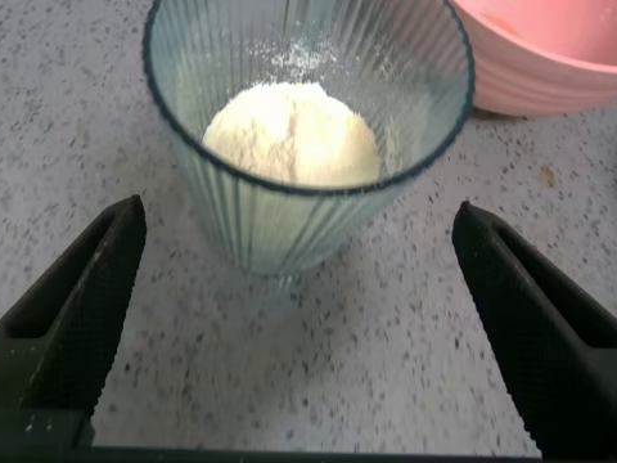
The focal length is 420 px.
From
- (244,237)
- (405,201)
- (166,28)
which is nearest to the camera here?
(166,28)

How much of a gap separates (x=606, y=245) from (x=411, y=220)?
0.102 meters

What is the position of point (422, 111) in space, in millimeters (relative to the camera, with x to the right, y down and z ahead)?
(33, -36, 128)

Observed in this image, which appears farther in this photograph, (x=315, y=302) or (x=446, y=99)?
(x=315, y=302)

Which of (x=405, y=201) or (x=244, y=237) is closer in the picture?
(x=244, y=237)

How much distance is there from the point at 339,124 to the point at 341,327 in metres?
0.090

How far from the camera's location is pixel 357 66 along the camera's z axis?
0.145 m

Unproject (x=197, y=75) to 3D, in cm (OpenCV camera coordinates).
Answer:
(-3.5, -5.0, 12.8)

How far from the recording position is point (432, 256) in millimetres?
209

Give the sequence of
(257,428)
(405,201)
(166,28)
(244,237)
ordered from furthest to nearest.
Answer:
(405,201), (257,428), (244,237), (166,28)

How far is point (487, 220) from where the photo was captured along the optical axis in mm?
118

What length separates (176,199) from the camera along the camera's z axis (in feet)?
0.639

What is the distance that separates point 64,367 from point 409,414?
15.1cm

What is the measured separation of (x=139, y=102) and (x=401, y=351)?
179 millimetres

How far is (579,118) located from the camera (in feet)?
0.831

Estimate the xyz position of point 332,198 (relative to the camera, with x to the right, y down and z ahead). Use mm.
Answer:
(5, -7, 89)

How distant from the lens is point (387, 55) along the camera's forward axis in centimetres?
13.5

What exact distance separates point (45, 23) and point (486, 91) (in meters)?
0.233

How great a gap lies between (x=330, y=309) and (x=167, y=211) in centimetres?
8.9

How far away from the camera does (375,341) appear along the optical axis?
19.0cm

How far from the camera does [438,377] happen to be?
7.50 inches

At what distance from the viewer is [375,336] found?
19.1cm

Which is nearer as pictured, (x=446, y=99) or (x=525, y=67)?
(x=446, y=99)
